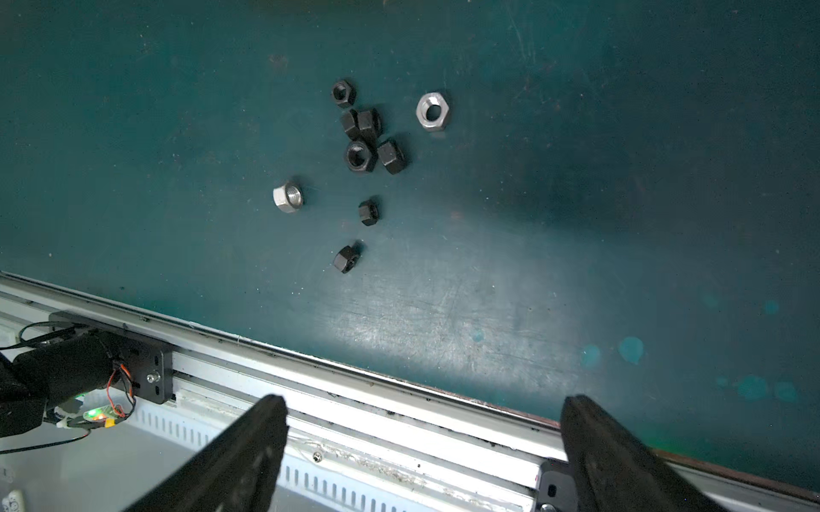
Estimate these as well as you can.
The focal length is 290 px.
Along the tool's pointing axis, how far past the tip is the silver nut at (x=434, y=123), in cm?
18.5

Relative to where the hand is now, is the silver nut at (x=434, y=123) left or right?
right

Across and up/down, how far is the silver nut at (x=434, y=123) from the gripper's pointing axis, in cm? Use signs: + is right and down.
(1.1, -7.0)

